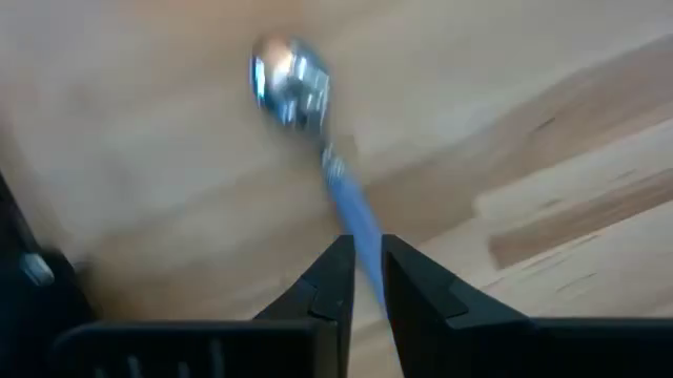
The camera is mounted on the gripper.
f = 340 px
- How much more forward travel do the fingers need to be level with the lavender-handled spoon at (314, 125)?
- about 84 mm
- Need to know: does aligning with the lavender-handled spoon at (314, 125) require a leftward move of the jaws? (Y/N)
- Y
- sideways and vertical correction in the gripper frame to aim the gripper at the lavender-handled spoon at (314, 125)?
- 23 mm left, 27 mm up
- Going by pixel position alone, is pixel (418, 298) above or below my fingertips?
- below
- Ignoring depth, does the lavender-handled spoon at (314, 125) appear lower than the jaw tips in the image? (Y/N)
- N
